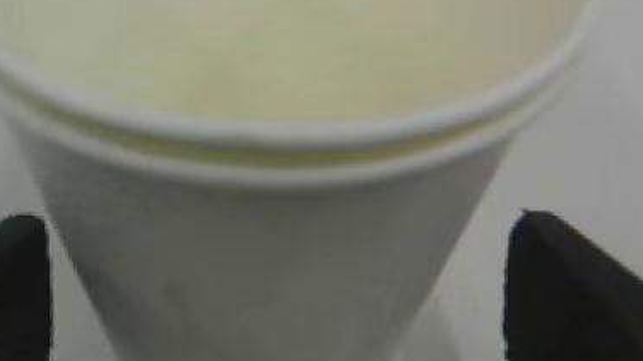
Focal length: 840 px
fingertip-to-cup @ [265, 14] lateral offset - 2mm to the left.
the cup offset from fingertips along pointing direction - 37mm.
